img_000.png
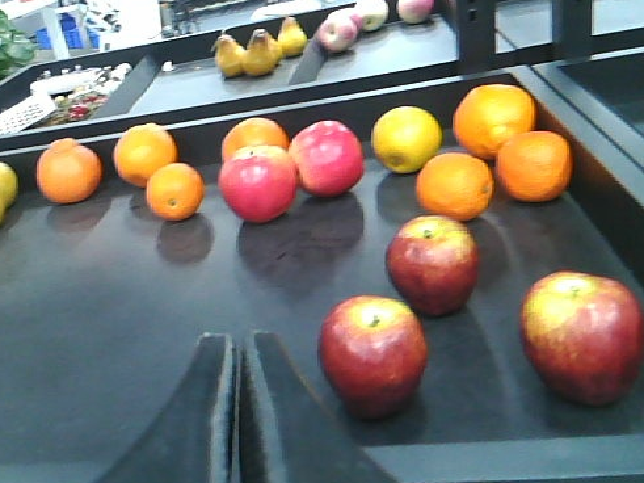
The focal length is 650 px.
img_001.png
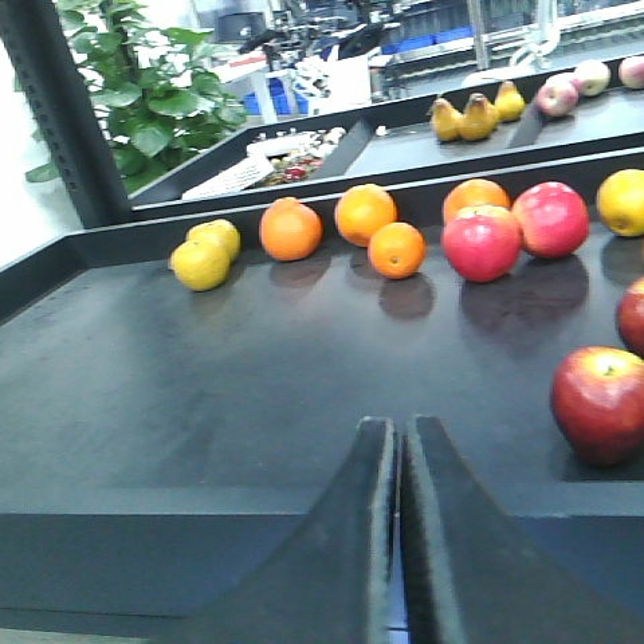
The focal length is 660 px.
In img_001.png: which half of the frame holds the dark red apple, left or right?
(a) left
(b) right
b

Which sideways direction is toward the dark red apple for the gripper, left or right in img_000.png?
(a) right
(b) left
a

